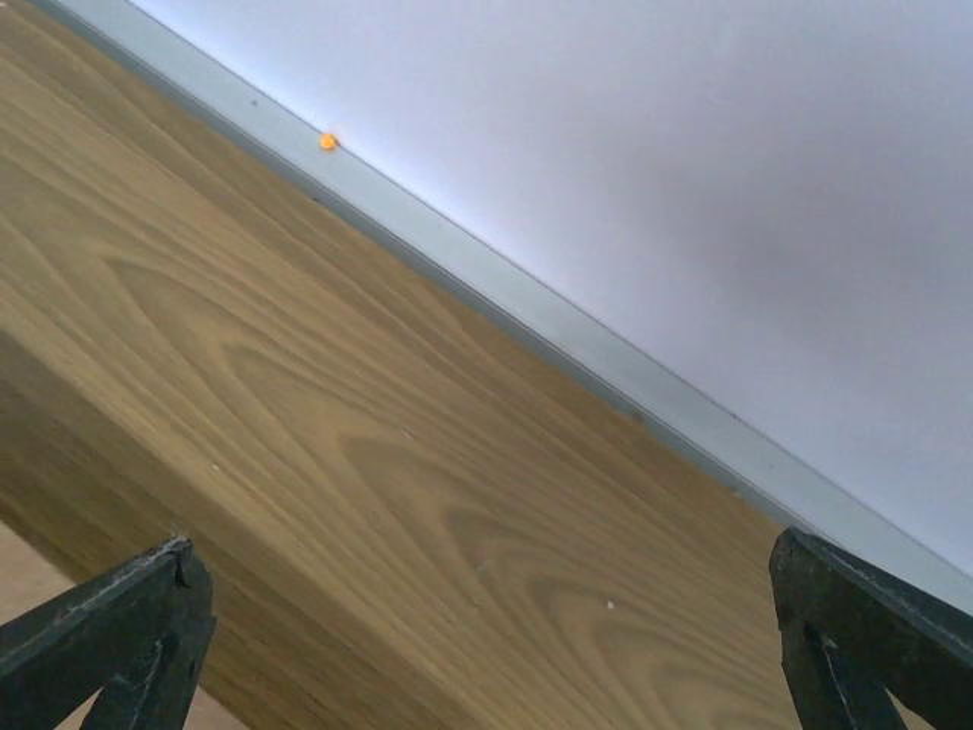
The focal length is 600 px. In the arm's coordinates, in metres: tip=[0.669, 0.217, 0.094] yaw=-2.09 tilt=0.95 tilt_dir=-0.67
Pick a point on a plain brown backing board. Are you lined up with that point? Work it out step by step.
Plain brown backing board: pixel (441, 539)
Going straight down, the gripper lands at: (436, 610)
Gap right in the image ≈ 0.001 m
Gap up in the image ≈ 0.019 m
Image right, in the arm's axes = (cos(yaw), sin(yaw)) = (cos(-2.09), sin(-2.09)) = (-0.496, -0.868)
Image up, in the arm's axes = (-sin(yaw), cos(yaw)) = (0.868, -0.496)
Move = gap right × image right + gap up × image up = 0.001 × (-0.496, -0.868) + 0.019 × (0.868, -0.496) = (0.016, -0.010) m
Target = tip + move = (0.669, 0.217) + (0.016, -0.010) = (0.685, 0.207) m
Length of the move = √(0.016² + (-0.010)²) = 0.019 m
Lined up (within 0.02 m)? 0.019 < 0.02, so yes
